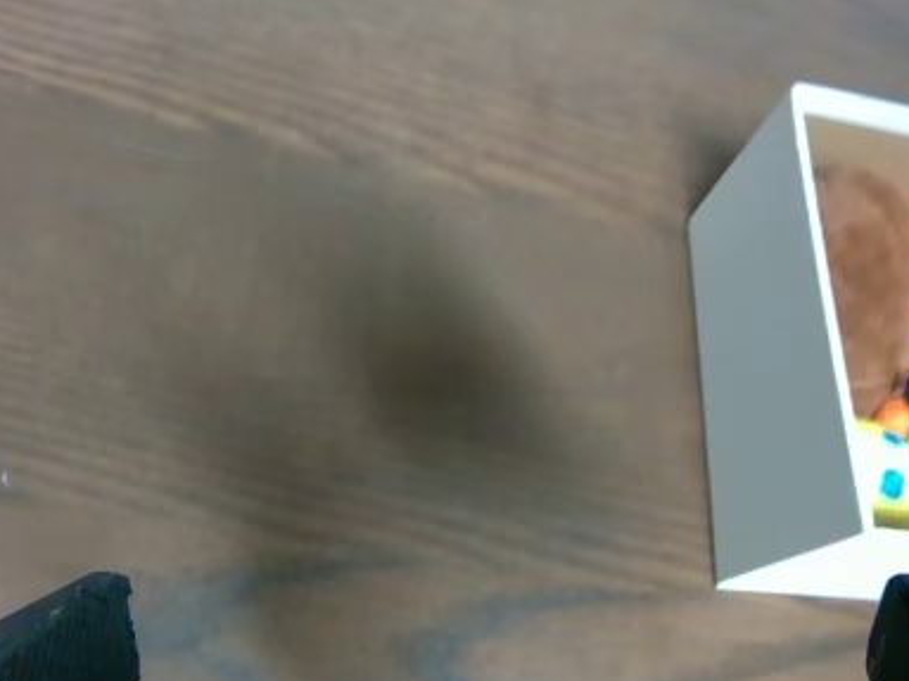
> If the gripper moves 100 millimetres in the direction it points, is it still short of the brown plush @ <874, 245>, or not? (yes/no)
yes
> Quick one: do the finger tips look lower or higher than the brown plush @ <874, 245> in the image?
The finger tips are lower in the image.
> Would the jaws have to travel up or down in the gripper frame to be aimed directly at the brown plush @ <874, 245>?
Move the gripper down.
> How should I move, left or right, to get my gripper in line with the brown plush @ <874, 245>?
That's right.
